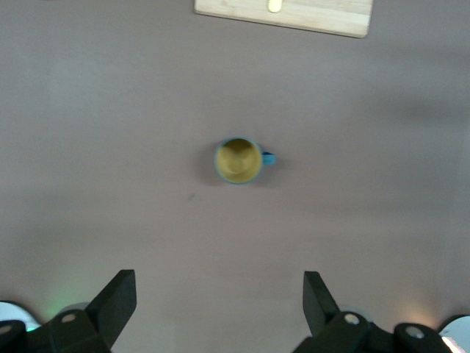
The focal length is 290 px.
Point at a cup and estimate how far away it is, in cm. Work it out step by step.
Pixel: (240, 159)
Edges: (228, 182), (254, 142)
Size in pixels = sqrt((254 - 228)^2 + (182 - 142)^2) = 48 px
Actual size ≈ 8.3 cm
Depth = focal length * actual size / size in pixels = 290 * 8.3 / 48 = 50.1 cm
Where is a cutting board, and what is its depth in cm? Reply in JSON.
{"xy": [345, 18], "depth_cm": 53.8}
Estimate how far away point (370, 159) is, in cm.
60.4
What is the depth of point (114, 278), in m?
0.138
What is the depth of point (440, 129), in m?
0.603
